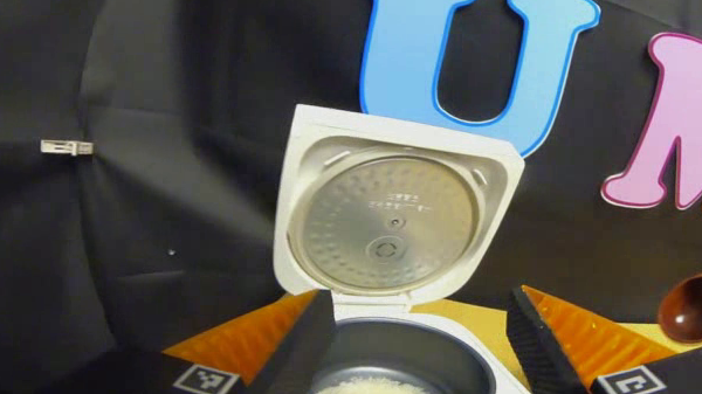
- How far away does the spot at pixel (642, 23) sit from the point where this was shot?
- It's about 13.2in away.
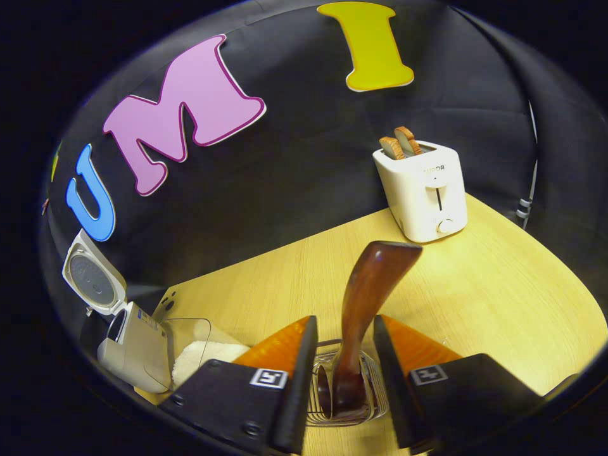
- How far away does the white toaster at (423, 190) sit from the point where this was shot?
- It's about 9.8in away.
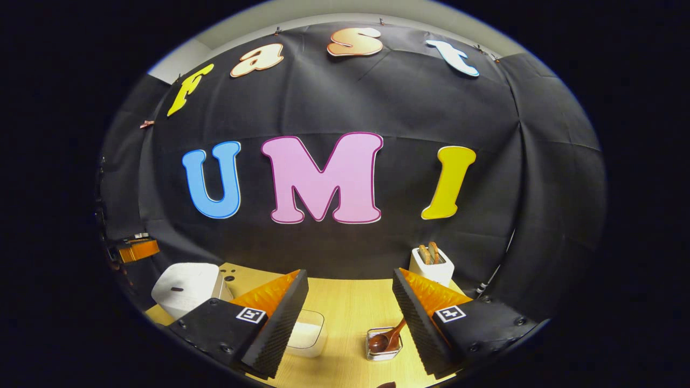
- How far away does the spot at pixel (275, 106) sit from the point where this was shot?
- It's about 16.7in away.
